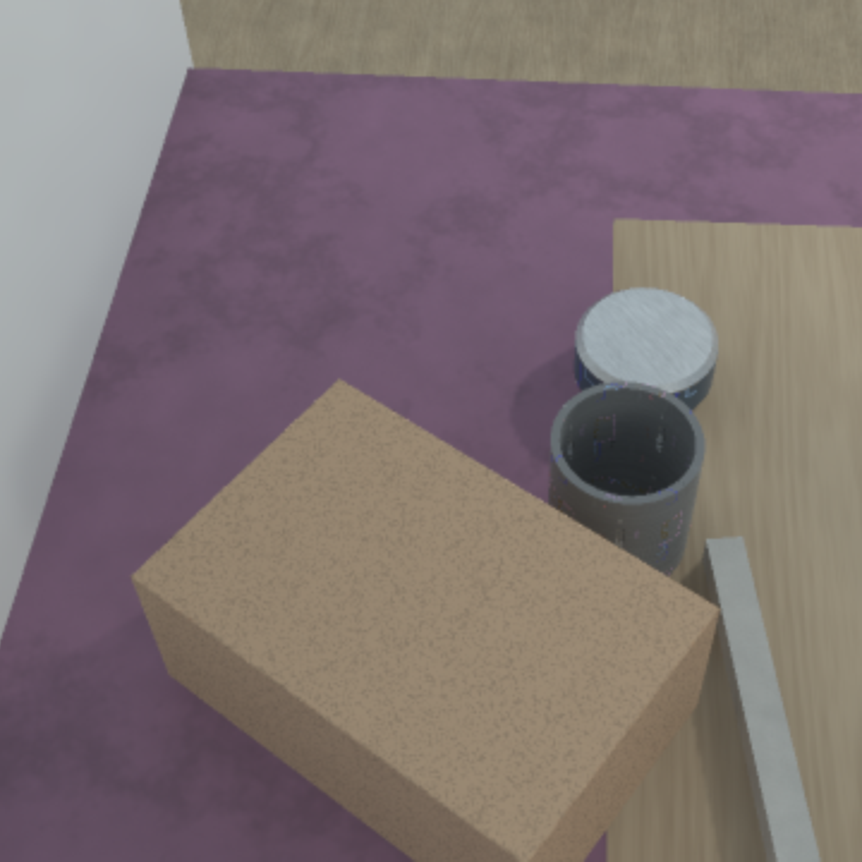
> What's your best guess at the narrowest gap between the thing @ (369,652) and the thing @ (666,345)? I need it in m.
0.129 m
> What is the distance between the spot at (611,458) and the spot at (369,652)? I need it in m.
0.218 m
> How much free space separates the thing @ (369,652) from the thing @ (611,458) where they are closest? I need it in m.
0.024 m
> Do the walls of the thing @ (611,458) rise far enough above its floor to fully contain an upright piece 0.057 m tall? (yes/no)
yes
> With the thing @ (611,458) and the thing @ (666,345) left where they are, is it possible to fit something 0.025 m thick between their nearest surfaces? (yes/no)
yes
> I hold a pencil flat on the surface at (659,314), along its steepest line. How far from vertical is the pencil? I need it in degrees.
90°
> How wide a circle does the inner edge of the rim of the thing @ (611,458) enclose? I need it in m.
0.070 m
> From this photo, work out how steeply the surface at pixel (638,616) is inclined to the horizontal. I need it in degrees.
0°
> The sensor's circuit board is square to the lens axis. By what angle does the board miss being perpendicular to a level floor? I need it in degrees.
52°
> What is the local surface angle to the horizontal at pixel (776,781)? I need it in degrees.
0°
